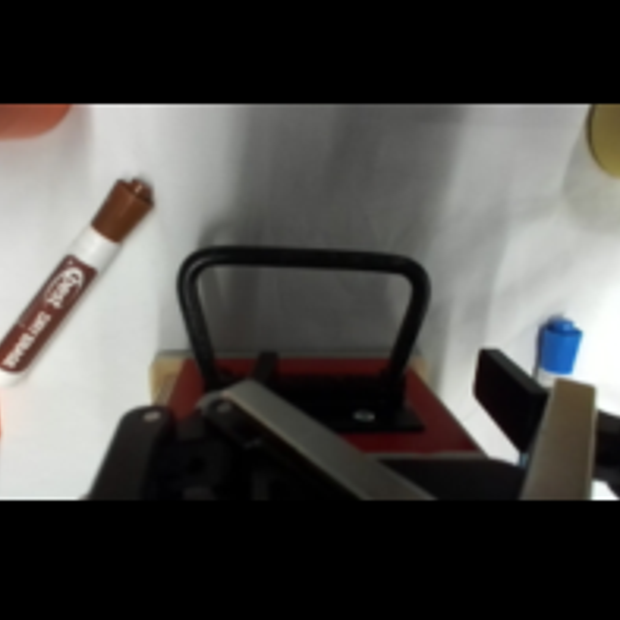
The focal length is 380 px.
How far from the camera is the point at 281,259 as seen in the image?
0.15m

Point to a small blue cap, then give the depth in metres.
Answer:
(558,344), 0.223 metres

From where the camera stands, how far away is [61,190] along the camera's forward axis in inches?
7.09

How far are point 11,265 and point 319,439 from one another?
0.19m

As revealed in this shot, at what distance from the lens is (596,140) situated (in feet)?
0.65

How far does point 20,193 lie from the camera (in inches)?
7.02

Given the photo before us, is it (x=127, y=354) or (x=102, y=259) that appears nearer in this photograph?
(x=102, y=259)

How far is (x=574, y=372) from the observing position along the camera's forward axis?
0.792 ft

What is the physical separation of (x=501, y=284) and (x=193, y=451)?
0.19 metres

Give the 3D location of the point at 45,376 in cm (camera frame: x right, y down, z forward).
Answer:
(-14.5, 3.6, 20.5)

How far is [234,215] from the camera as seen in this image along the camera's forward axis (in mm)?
192

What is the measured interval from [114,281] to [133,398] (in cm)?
6.8

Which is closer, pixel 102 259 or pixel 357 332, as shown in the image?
pixel 102 259

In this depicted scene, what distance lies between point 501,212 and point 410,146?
0.06 metres

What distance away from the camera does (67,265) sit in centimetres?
17.8

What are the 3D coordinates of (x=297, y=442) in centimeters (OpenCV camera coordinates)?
(-0.3, 3.0, 8.7)

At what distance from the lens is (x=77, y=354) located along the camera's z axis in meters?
0.20

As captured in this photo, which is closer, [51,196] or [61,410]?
[51,196]

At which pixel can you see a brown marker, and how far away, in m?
(70, 297), 0.183 m
